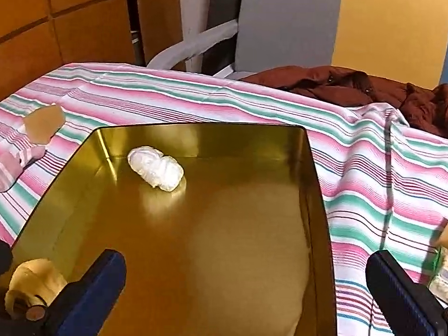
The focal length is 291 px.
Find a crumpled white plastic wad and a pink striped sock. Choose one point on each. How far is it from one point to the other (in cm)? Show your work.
Crumpled white plastic wad: pixel (156, 167), depth: about 30.0 cm
Pink striped sock: pixel (8, 168), depth: about 32.7 cm
Offset in the image plane: about 26.3 cm
Depth offset = 32.7 - 30.0 = 2.7 cm
Straight-line distance = sqrt(offset in the image plane^2 + depth offset^2) = sqrt(26.3^2 + 2.7^2) = 26.4 cm
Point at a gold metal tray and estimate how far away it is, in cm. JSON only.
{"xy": [199, 260], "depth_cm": 24.6}
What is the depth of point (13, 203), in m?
0.29
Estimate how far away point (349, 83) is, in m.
0.65
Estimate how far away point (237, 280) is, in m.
0.23
